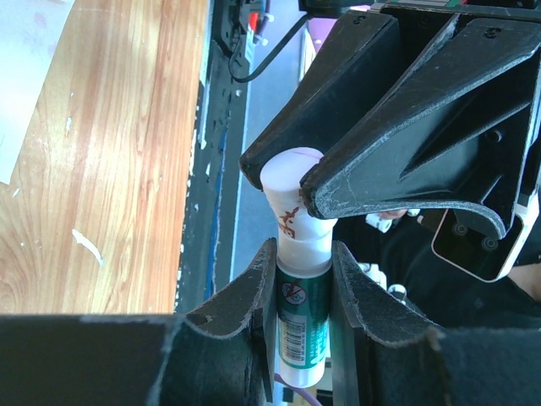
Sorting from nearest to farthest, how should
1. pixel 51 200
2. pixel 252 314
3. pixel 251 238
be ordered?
pixel 252 314, pixel 51 200, pixel 251 238

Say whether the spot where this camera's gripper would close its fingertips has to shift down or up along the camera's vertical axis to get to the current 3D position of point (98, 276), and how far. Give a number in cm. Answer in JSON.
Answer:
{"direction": "down", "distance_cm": 2.6}

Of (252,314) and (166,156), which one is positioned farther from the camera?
(166,156)

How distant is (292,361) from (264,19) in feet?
1.553

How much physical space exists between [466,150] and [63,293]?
0.700 feet

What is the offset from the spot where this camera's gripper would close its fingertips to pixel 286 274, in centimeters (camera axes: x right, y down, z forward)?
(-0.9, 0.4, -3.0)

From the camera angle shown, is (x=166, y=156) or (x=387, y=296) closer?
(x=387, y=296)

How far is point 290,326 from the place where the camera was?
0.129 meters

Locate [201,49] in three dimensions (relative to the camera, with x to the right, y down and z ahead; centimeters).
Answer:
(-6.3, -14.2, 34.6)

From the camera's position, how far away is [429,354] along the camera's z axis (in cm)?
3.7

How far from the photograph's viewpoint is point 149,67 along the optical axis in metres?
0.272

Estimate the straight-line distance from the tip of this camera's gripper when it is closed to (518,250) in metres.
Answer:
0.129

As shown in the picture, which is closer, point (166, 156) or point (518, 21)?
point (518, 21)

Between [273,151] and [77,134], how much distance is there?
148mm

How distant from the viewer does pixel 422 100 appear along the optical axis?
95 mm

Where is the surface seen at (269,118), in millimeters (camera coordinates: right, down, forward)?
(-1, -129, 567)

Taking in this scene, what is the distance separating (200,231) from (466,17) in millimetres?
303

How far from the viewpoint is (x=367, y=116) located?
0.099 m

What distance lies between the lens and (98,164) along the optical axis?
0.754ft

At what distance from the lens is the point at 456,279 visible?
2.535 ft

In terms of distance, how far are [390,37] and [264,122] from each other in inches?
16.75

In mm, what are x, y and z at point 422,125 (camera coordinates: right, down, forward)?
(45, -23, 104)

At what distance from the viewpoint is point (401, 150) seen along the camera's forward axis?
104 millimetres

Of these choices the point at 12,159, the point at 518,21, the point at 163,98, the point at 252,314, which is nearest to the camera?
the point at 252,314

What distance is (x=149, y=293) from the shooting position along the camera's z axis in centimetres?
29.0

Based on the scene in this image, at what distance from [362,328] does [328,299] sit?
0.191 ft

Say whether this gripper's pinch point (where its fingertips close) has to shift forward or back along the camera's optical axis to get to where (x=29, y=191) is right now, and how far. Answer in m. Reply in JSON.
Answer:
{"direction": "forward", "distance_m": 0.038}
